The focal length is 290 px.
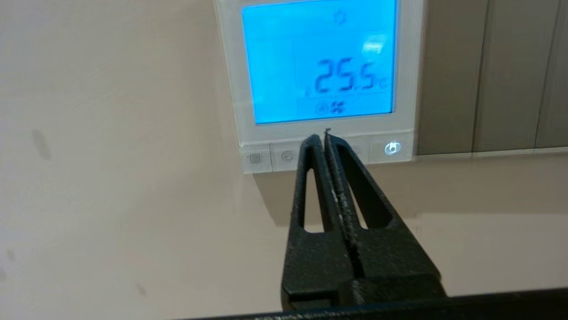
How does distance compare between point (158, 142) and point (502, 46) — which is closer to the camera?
point (502, 46)

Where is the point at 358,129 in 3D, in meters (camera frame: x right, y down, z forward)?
(0.033, -0.015, 0.130)

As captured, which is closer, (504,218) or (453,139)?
(453,139)

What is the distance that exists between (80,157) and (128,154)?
1.02 inches

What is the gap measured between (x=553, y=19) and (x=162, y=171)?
0.190m

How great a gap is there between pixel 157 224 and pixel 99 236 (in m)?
0.038

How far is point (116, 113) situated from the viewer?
142mm

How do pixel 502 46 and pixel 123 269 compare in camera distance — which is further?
pixel 123 269

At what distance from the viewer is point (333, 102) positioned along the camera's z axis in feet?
0.416

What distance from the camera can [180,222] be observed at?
166mm

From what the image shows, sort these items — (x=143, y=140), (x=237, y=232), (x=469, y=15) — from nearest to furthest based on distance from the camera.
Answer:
(x=469, y=15) → (x=143, y=140) → (x=237, y=232)

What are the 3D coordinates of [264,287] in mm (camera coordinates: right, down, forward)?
(-14, 81, 184)

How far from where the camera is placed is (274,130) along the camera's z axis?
0.131 metres

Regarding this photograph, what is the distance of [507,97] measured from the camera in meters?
0.125

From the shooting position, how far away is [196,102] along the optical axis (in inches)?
5.53

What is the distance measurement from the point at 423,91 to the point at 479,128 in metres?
0.032

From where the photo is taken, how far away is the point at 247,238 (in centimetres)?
17.0

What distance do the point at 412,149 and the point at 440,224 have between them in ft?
0.205

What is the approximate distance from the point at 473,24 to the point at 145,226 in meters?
0.193

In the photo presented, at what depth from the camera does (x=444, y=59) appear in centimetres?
12.2

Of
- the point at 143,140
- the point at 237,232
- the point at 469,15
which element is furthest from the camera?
the point at 237,232

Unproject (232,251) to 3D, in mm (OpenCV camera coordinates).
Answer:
(-32, 55, 173)

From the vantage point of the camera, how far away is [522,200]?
15.9 cm
